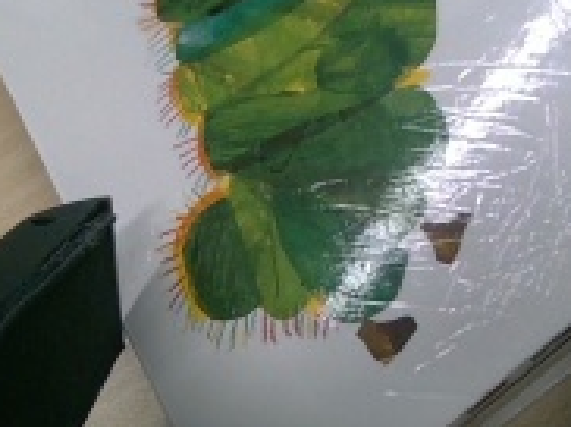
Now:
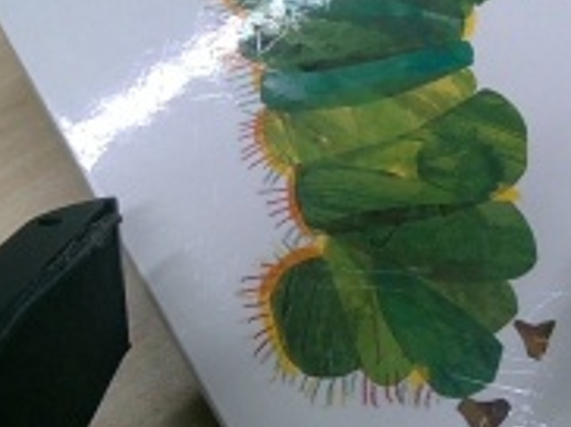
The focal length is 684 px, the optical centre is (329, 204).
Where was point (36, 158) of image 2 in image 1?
[6, 141]
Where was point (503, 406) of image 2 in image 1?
[408, 325]
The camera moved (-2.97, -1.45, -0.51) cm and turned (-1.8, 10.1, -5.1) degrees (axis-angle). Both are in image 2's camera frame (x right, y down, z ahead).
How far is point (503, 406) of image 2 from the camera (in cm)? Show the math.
In image 1: (408, 325)
Lens distortion: small
With the camera's turn undone = (408, 325) rotated by (1.8, -10.1, 5.1) degrees = (277, 304)
Shift in x = 277 - 503 = -226 px
Pixels from centre = 277 - 329 = -52 px
Depth = (focal length * move right - pixels from centre * move ahead) / shift = (684 * (-2.97) - (-52) * (-0.51)) / (-226) = (-2031.48 - 26.52) / (-226) = -2058 / (-226) = 9.1 cm
